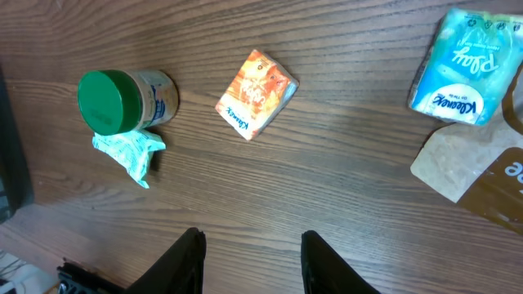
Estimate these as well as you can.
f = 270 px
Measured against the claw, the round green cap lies left.
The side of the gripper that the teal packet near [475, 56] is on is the right.
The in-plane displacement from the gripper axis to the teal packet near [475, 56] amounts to 140 mm right and 53 mm up.
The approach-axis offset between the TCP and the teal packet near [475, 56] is 109 mm.
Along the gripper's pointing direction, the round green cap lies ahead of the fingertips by 180 mm.
